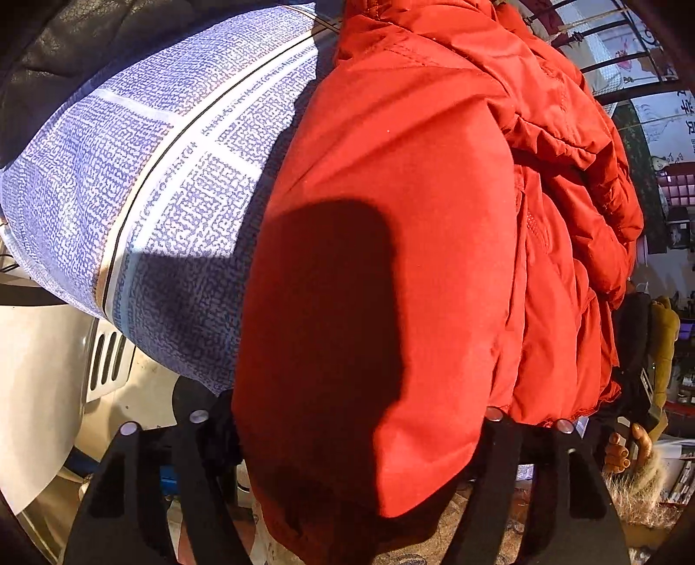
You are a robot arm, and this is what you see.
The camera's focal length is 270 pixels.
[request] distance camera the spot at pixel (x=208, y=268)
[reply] It's 109 millimeters away.
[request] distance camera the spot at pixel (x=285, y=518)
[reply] It's 68 millimeters away.
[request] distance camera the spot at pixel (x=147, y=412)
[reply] It's 702 millimeters away.
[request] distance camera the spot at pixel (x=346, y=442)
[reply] It's 65 millimeters away.
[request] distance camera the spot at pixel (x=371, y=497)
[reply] It's 61 millimeters away.
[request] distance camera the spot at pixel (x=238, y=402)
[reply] It's 83 millimeters away.
